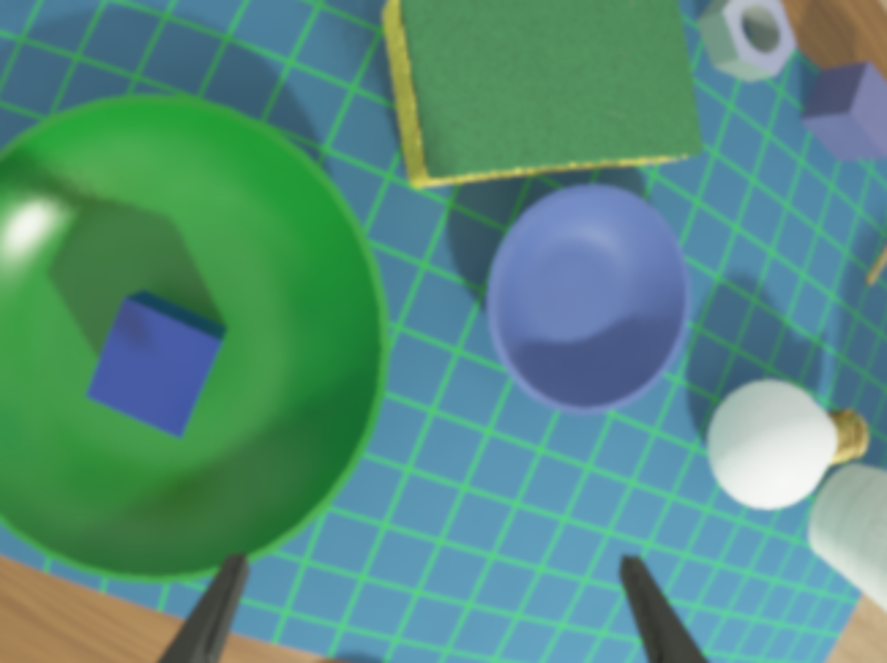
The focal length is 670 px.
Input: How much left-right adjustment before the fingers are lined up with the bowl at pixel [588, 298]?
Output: My estimate is 2.4 inches right.
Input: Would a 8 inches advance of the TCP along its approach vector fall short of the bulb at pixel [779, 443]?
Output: No.
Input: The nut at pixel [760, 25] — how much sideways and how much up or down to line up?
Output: Approximately 6.0 inches right and 6.4 inches up.
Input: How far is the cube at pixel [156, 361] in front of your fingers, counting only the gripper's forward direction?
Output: About 1.9 inches, forward only.
